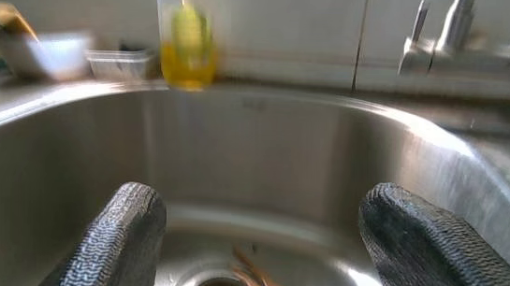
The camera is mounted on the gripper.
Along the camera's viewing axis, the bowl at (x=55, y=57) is 478 millimeters out.
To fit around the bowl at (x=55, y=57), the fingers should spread 56 millimeters.
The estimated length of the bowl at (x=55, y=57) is 105 millimeters.
